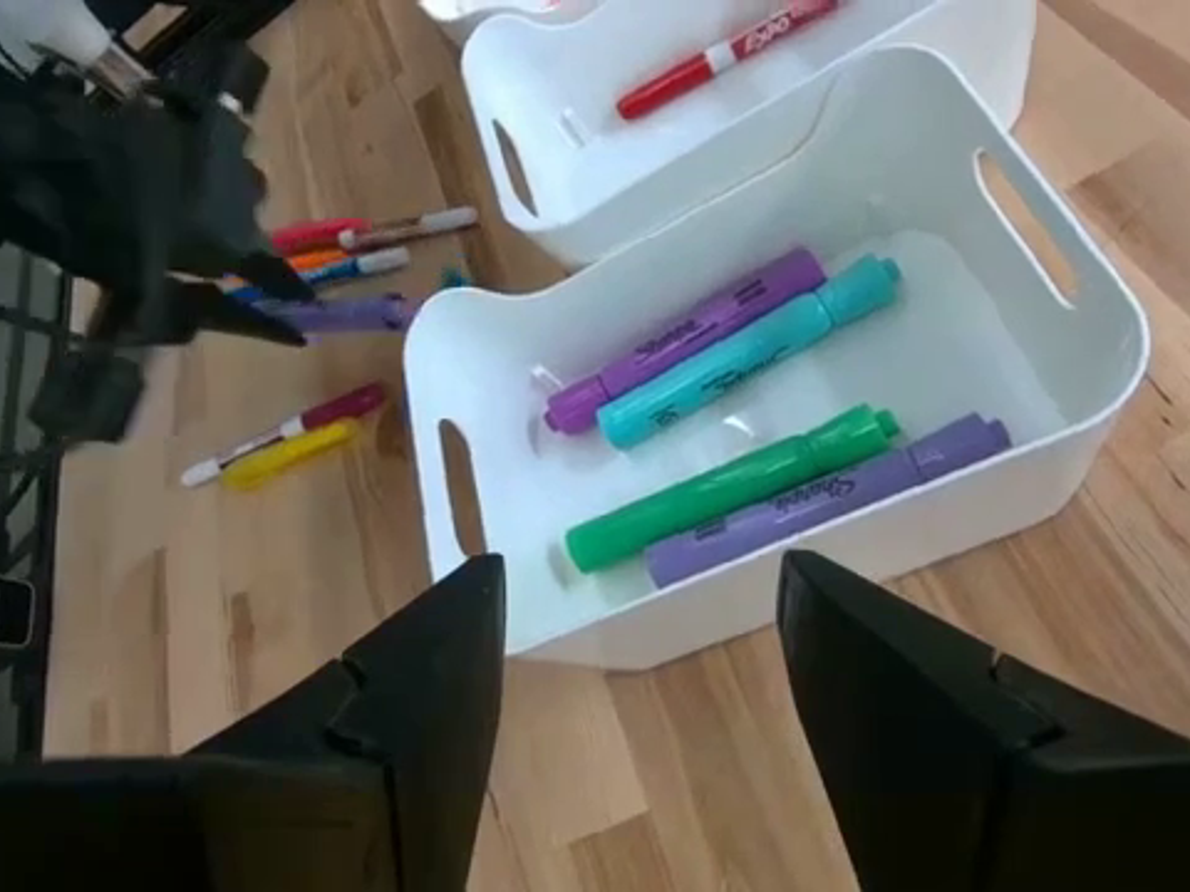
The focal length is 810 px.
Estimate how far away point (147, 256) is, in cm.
29.6
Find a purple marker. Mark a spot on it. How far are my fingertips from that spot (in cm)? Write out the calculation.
Where the fingertips would meet: at (653, 582), depth: about 10.9 cm
Purple marker: at (794, 273), depth: about 29.4 cm
Ahead = object depth - fingertip depth = 29.4 - 10.9 = 18.5 cm
Right of the fingertips: about 6.9 cm
Down from the fingertips: about -8.1 cm
Total distance = sqrt(ahead^2 + right^2 + down^2) = sqrt(18.5^2 + 6.9^2 + (-8.1)^2) = 21.3 cm
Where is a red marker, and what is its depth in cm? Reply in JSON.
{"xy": [700, 70], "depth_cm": 37.1}
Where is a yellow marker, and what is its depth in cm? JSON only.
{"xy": [249, 472], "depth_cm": 41.6}
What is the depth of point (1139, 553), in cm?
23.0
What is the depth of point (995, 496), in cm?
20.5
